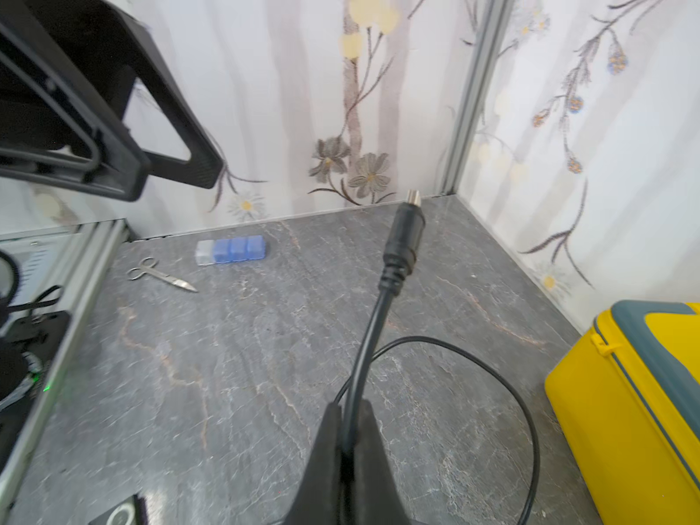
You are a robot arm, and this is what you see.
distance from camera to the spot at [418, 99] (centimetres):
59.5
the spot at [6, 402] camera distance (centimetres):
33.7
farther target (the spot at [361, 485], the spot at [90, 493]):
spot at [90, 493]
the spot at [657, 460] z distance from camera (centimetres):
24.9
